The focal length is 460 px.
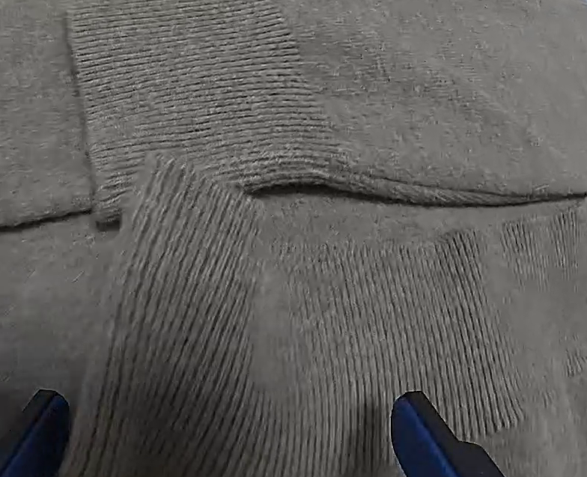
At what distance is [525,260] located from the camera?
0.183 meters

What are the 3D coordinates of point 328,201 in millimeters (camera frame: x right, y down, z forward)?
(12, -13, 156)

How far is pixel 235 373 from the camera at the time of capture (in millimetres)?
117

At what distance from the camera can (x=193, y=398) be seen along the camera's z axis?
0.359 feet

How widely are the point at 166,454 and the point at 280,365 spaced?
41 mm

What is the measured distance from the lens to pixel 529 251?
0.610ft

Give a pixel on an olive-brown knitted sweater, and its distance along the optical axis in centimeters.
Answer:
[300, 118], 15.0 centimeters

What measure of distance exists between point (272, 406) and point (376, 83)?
0.121m

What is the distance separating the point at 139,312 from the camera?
0.347 ft

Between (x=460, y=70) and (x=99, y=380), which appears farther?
(x=460, y=70)

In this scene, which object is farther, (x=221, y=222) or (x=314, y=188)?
(x=314, y=188)

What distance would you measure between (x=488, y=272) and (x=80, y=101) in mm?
156

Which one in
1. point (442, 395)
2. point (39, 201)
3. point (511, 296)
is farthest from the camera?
point (511, 296)

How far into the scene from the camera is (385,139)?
0.529 feet

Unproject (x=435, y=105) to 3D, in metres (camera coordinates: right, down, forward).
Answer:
(0.059, -0.054, 0.177)

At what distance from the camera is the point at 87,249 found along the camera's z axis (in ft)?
0.408

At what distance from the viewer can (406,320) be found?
0.497 feet

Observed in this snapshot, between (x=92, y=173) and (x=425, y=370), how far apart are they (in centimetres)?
12.3
